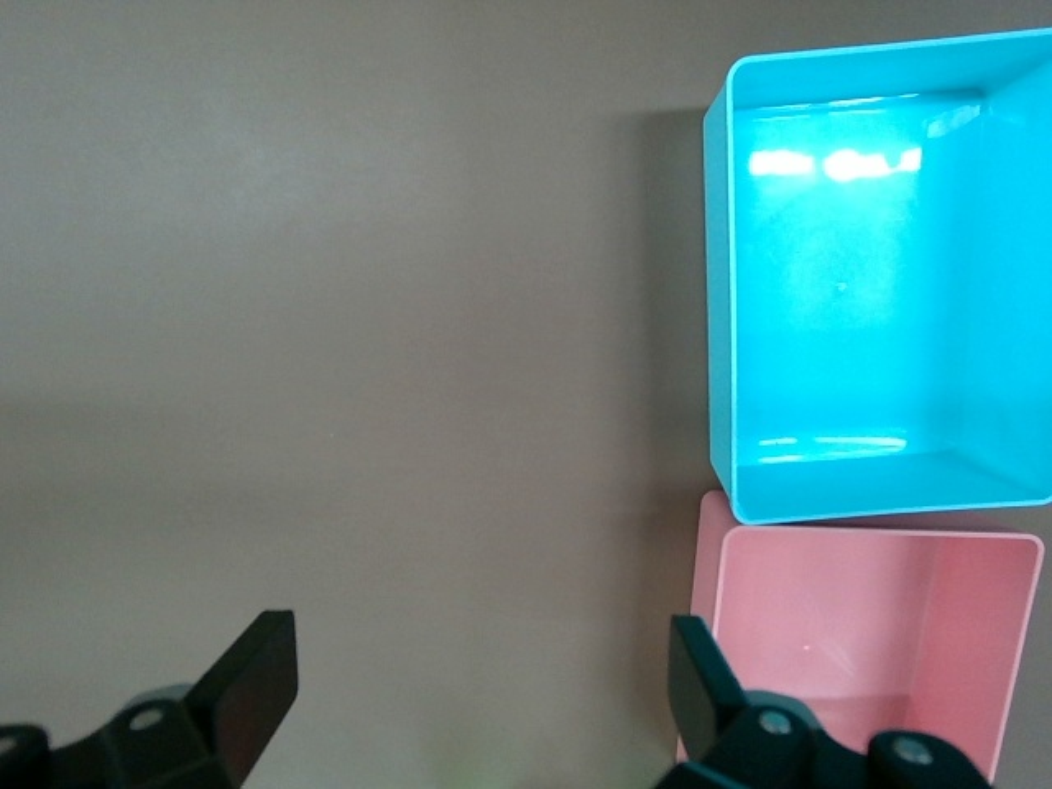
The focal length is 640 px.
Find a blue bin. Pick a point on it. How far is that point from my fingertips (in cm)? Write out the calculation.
Where the fingertips would meet: at (488, 628), depth ≈ 16.4 cm
Blue bin: at (855, 280), depth ≈ 48.6 cm
Forward = object depth − fingertip depth = 48.6 − 16.4 = 32.2 cm
Right of the fingertips ≈ 26.1 cm
Down from the fingertips ≈ -15.0 cm
Distance = √(forward² + right² + down²) = √(32.2² + 26.1² + (-15.0)²) = 44.1 cm
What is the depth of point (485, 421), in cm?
49.5
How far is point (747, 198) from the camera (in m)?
0.466
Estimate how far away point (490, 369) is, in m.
0.485
